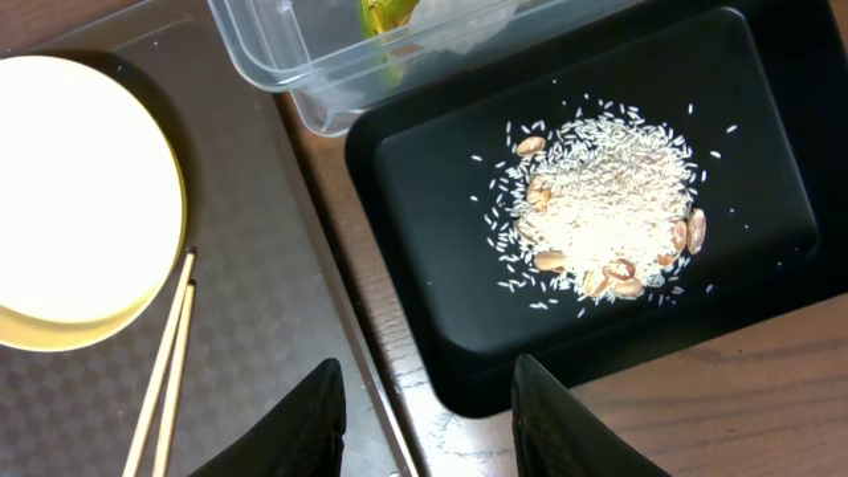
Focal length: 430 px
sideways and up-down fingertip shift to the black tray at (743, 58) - 20.1 centimetres to the right and 6.2 centimetres up
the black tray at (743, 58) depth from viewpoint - 26.6 centimetres
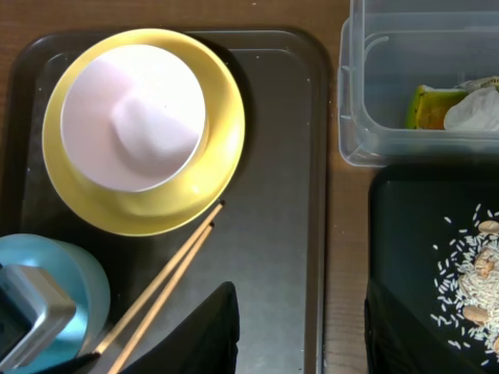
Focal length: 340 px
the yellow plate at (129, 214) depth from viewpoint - 30.7 centimetres
